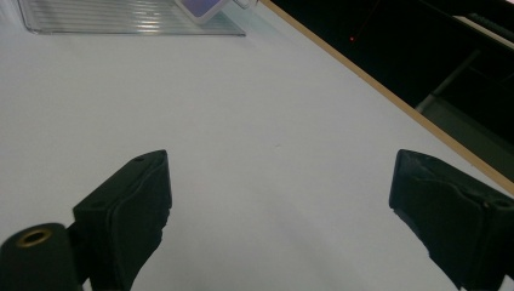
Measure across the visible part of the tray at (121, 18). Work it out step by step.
Real size ≈ 24.3 cm
Edge pixels: (21, 15), (228, 18)
Size in the image = √((228 - 21)² + (18 - 15)²) = 207 px
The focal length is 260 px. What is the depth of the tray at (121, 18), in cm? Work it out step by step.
Depth = focal length × real size / size in the image = 260 × 24.3 / 207 = 30.5 cm
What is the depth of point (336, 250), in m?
0.182
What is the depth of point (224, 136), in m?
0.220
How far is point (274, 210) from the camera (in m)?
0.187
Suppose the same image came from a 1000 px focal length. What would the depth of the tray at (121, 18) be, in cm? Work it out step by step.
Depth = focal length × real size / size in the image = 1000 × 24.3 / 207 = 117.4 cm
